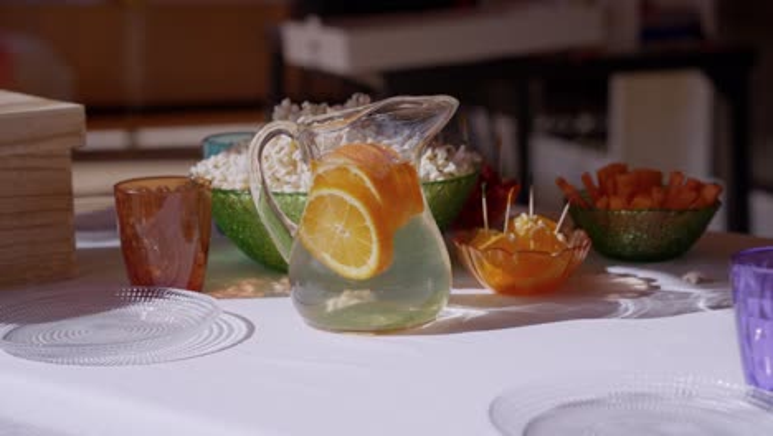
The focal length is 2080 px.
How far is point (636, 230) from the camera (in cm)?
205.5
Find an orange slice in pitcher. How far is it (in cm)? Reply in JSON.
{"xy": [347, 232], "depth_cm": 180.3}
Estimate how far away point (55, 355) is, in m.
1.787
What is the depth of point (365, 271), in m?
1.797
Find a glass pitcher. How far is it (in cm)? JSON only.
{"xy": [360, 217], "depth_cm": 180.1}
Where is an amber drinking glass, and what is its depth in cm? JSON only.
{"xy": [164, 230], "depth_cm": 193.7}
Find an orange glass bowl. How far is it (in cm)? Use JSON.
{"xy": [522, 265], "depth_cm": 191.8}
